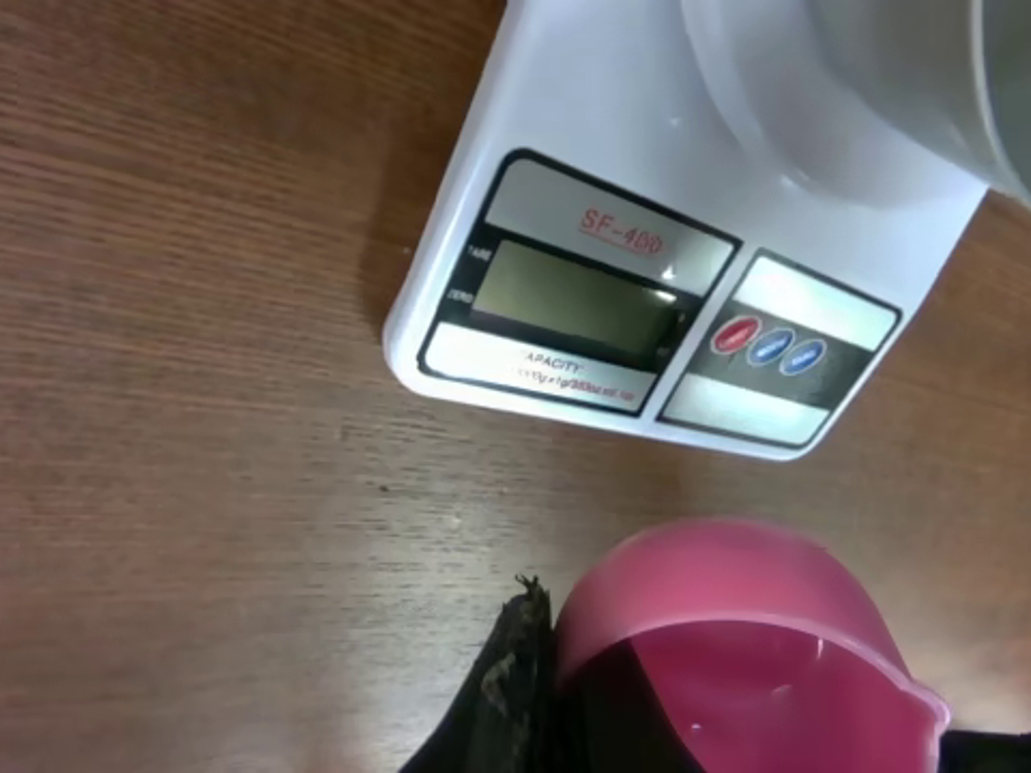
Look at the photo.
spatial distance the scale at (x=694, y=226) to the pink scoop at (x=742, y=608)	4.6 inches
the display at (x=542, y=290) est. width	0.7 inches
